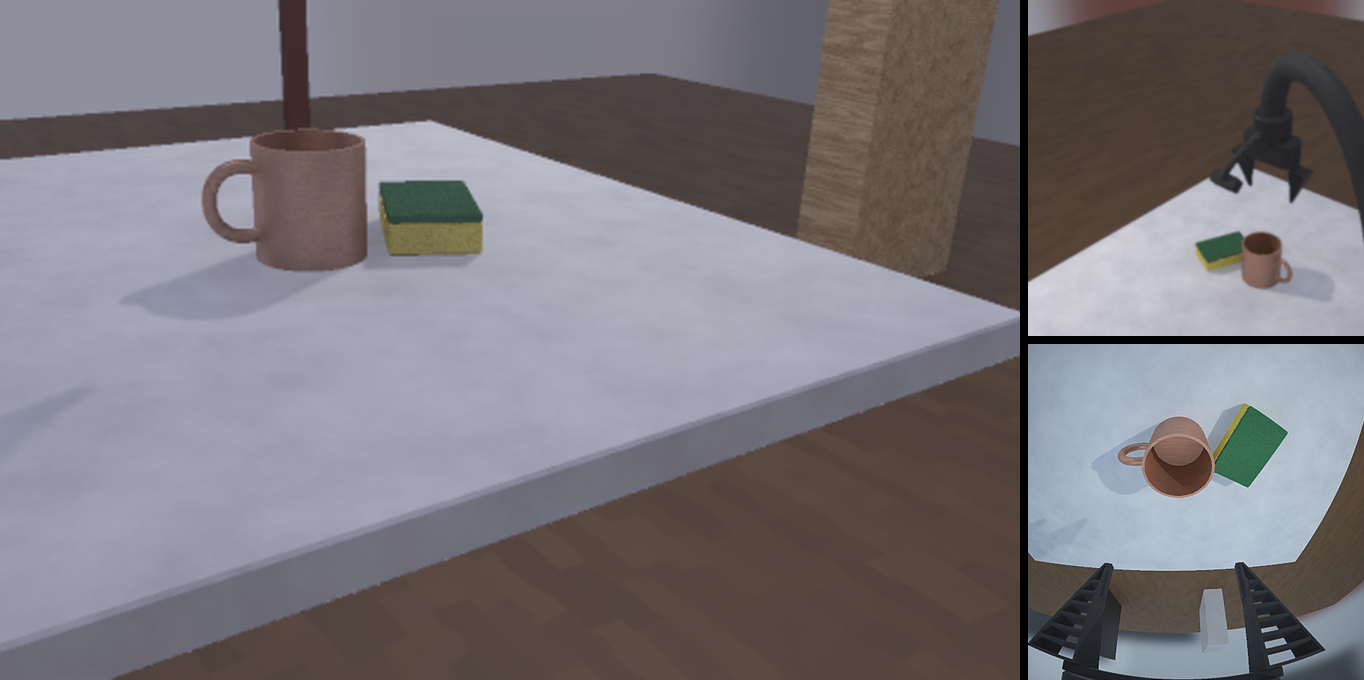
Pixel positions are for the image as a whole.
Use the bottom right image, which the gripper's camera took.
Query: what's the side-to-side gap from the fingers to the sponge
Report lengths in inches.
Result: 3.7 right
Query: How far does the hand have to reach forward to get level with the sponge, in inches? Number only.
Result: 6.4
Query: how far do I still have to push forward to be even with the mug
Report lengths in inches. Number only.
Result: 7.4
